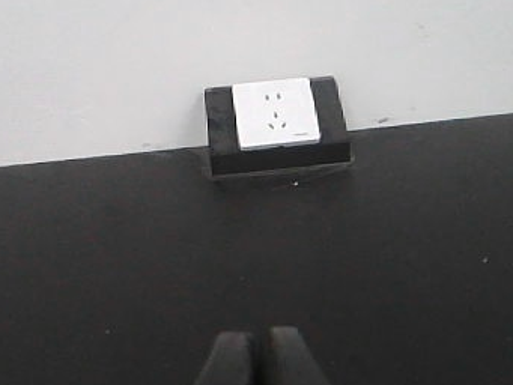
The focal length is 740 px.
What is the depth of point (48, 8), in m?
0.768
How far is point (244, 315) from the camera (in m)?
0.547
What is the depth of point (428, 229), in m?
0.636
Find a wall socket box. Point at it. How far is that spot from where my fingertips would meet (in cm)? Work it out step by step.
Where the fingertips would meet: pixel (257, 378), depth ≈ 12.0 cm
Wall socket box: pixel (279, 125), depth ≈ 77.2 cm
Ahead = object depth - fingertip depth = 77.2 - 12.0 = 65.2 cm
Right of the fingertips ≈ 2.4 cm
Down from the fingertips ≈ -10.2 cm
Distance = √(ahead² + right² + down²) = √(65.2² + 2.4² + (-10.2)²) = 66.0 cm
